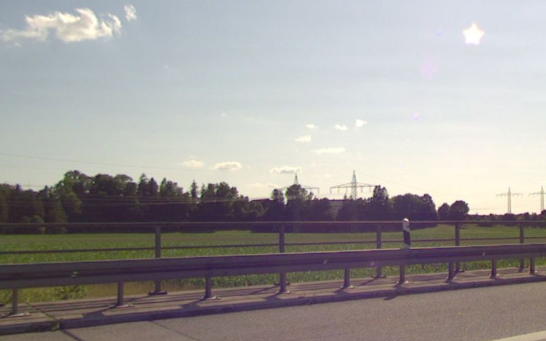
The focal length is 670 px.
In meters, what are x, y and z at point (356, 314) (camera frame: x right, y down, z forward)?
(1.17, 1.94, 9.21)

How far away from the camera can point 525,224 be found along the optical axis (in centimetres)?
1573

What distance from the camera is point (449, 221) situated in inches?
568

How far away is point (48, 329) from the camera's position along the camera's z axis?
8.36 m

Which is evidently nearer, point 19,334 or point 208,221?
point 19,334

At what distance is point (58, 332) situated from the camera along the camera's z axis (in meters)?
8.17

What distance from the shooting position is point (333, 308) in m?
9.72

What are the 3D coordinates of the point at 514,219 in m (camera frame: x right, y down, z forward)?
(5.86, 1.14, 15.51)

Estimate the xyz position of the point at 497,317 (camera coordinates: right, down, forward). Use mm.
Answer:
(3081, 1936, 8741)

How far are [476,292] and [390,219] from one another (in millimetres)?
2570

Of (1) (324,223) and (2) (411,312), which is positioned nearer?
(2) (411,312)

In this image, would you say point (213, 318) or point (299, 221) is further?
point (299, 221)

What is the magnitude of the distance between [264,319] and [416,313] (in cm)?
212

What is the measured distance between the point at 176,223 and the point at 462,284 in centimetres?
526

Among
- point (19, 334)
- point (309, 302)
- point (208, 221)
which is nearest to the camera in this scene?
point (19, 334)

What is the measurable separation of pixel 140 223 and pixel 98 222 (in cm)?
64

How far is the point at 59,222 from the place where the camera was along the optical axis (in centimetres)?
1027

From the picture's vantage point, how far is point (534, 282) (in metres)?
12.6

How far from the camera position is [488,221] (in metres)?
15.1

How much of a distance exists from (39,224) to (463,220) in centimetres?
880

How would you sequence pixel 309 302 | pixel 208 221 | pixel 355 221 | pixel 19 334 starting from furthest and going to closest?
pixel 355 221
pixel 208 221
pixel 309 302
pixel 19 334

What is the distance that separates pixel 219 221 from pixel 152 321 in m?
3.00

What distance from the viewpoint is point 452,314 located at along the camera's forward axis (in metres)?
9.05
